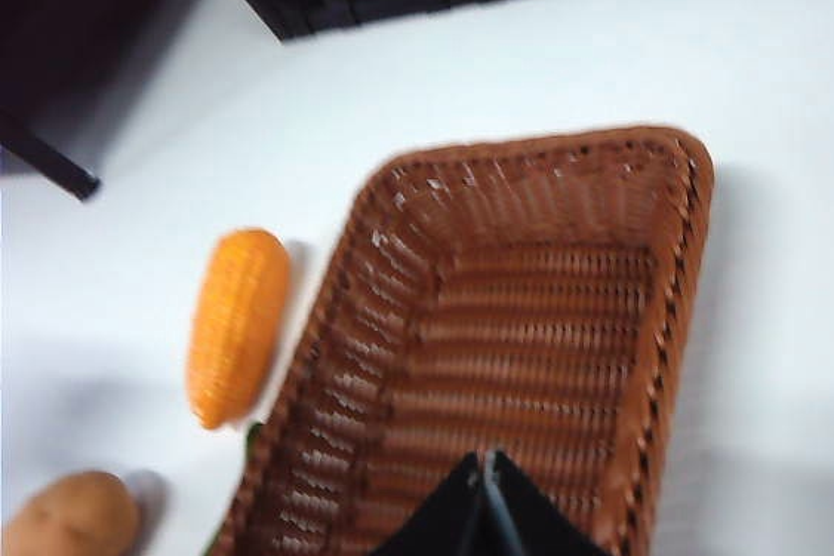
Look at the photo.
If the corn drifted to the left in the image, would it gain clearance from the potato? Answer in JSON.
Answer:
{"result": "no"}
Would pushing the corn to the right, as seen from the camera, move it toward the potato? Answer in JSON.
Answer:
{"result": "no"}
